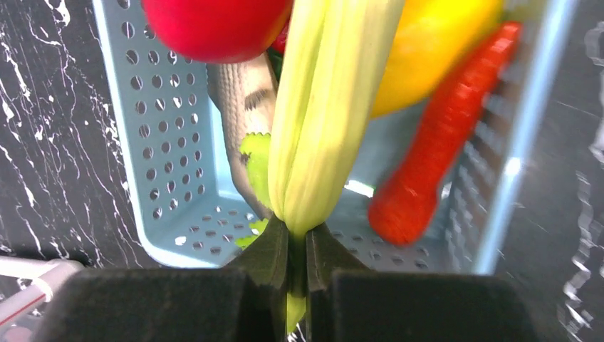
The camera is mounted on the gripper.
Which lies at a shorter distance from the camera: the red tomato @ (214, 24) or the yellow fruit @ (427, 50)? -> red tomato
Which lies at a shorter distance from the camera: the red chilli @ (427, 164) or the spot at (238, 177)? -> red chilli @ (427, 164)
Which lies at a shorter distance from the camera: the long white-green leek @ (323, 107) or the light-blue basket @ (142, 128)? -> long white-green leek
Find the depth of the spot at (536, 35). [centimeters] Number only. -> 10.8
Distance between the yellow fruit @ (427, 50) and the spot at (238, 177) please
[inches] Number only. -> 5.5
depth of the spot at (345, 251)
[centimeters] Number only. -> 9.1
